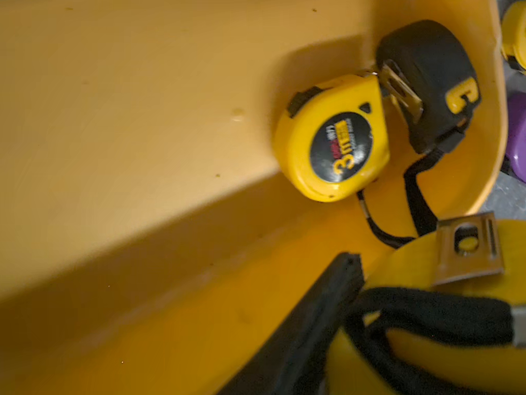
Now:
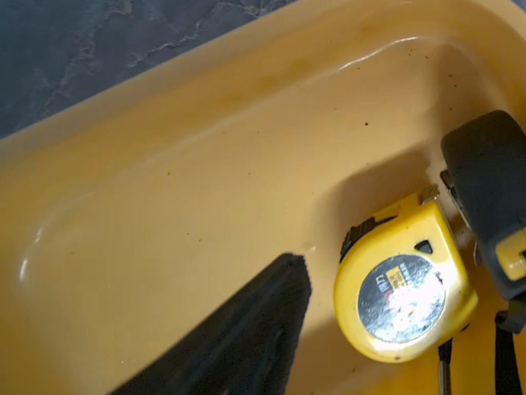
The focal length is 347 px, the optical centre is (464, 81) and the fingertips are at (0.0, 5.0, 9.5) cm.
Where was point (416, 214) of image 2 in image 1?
[362, 82]
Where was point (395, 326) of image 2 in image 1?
[334, 169]
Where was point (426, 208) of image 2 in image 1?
[370, 80]
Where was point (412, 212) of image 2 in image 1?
[357, 81]
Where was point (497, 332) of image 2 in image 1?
[405, 178]
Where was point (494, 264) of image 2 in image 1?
[442, 105]
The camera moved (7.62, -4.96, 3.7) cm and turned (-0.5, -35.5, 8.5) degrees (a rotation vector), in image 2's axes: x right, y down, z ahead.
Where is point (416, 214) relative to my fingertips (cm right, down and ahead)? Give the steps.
Match in image 1: (362, 82)
Lens distortion: small
Without the rotation = (362, 82) rotated by (0.5, 35.5, -8.5) degrees = (585, 78)
Disparity in x = 585 - 416 = 169 px
Pixels from centre = 585 - 464 = 121 px
Depth = (focal length * move right - pixels from centre * move ahead) / disparity = (347 * 7.62 - 121 * 3.7) / 169 = (2644.14 - 447.7) / 169 = 2196.44 / 169 = 13.0 cm
Right of the camera ~ -1.8 cm
Down from the camera ~ 4.7 cm
Offset = (right, down, depth) - fingertips = (-1.8, 4.7, 13.0) - (0.0, 5.0, 9.5) = (-1.8, -0.3, 3.5) cm
Between the fingers? no
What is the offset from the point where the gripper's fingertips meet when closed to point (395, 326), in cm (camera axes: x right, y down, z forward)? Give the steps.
Match in image 1: (334, 169)
Lens distortion: small
Without the rotation = (334, 169) rotated by (0.5, 35.5, -8.5) degrees = (570, 166)
Disparity in x = 570 - 395 = 175 px
Pixels from centre = 570 - 464 = 106 px
Depth = (focal length * move right - pixels from centre * move ahead) / disparity = (347 * 7.62 - 106 * 3.7) / 175 = (2644.14 - 392.2) / 175 = 2251.94 / 175 = 12.9 cm
Right of the camera ~ -2.6 cm
Down from the camera ~ 8.5 cm
Offset = (right, down, depth) - fingertips = (-2.6, 8.5, 12.9) - (0.0, 5.0, 9.5) = (-2.6, 3.5, 3.4) cm
Between the fingers? no
